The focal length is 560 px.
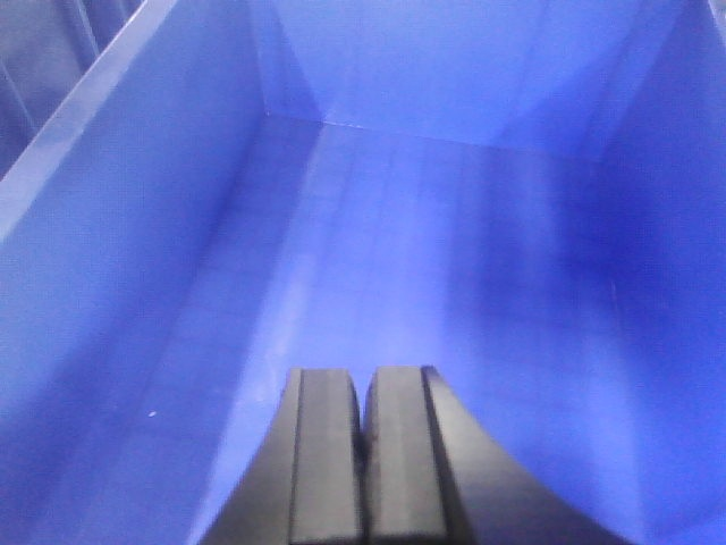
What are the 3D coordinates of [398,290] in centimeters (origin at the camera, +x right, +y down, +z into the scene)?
(2.7, 2.7, 41.0)

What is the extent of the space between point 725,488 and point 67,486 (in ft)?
1.052

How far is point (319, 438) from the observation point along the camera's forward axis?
88 mm

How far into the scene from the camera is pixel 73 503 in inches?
11.58

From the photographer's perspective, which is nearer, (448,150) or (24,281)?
(24,281)

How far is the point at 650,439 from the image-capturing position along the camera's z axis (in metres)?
0.337

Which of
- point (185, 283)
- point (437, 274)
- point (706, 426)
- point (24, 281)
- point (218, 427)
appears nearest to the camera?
point (24, 281)

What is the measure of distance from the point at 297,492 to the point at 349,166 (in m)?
0.425

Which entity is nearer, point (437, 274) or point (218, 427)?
point (218, 427)

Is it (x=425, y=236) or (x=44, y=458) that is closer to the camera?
(x=44, y=458)

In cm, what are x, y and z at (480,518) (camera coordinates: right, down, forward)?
(1.4, 3.1, 6.7)

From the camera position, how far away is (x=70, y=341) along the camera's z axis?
0.271 metres

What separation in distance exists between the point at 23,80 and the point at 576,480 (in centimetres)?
44.5

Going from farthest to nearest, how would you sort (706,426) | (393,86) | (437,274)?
1. (393,86)
2. (437,274)
3. (706,426)

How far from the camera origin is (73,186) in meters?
0.256

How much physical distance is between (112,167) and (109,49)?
64 millimetres

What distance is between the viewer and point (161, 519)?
1.004 ft

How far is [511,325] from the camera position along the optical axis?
39.6cm

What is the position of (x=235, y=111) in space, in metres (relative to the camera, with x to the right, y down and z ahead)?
(-0.099, -0.111, 0.443)

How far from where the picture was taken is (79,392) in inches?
11.23

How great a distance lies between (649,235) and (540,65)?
155mm

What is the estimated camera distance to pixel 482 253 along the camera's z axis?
43.7 centimetres

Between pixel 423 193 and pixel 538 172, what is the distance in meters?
0.105
